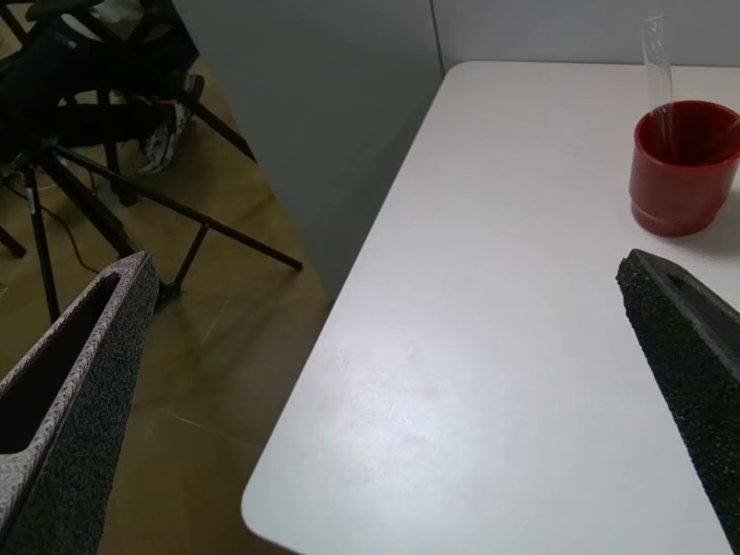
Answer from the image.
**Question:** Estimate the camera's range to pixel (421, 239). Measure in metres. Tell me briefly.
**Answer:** 0.61 metres from the camera.

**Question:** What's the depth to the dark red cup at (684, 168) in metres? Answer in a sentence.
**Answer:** The depth is 0.47 metres.

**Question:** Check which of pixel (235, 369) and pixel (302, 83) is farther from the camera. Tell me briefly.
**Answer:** Pixel (235, 369).

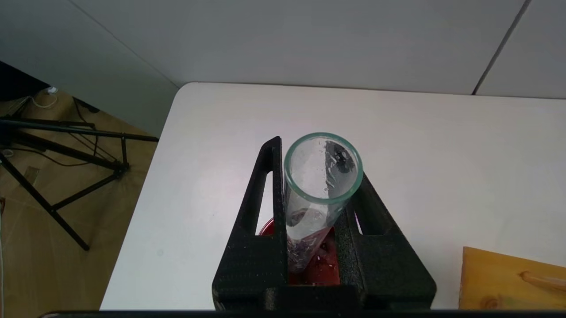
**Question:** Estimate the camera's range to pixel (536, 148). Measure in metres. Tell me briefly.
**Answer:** 0.27 metres from the camera.

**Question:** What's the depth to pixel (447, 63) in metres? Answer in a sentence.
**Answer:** The depth is 0.27 metres.

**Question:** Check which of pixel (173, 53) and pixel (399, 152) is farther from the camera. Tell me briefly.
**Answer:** Pixel (173, 53).

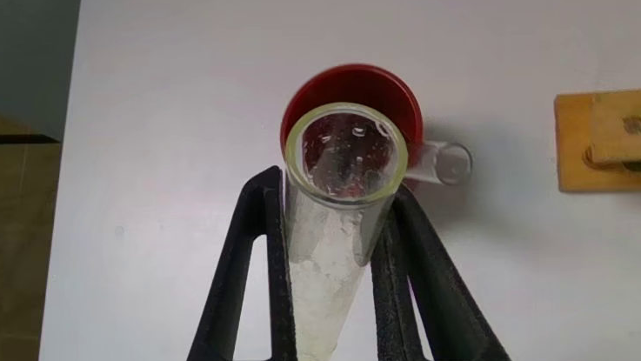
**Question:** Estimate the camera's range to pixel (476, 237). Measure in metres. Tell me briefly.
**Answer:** 0.39 metres from the camera.

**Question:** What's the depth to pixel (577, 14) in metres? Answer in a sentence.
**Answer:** The depth is 0.41 metres.

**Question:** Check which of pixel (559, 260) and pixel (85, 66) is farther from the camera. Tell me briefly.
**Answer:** Pixel (85, 66).

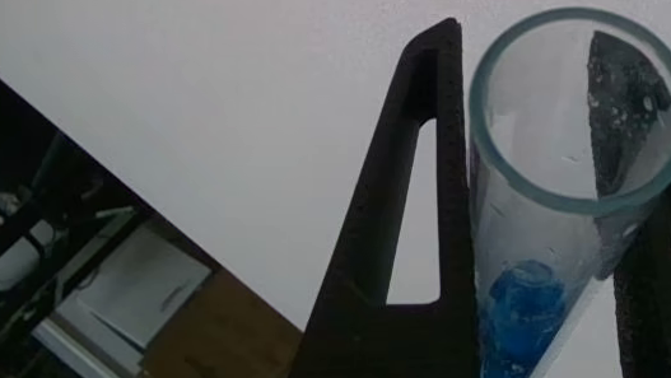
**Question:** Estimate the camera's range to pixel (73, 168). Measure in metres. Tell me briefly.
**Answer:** 1.45 metres from the camera.

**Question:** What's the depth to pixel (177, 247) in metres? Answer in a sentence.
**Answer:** The depth is 3.05 metres.

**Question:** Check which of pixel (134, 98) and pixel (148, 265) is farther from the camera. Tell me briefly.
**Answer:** Pixel (148, 265).

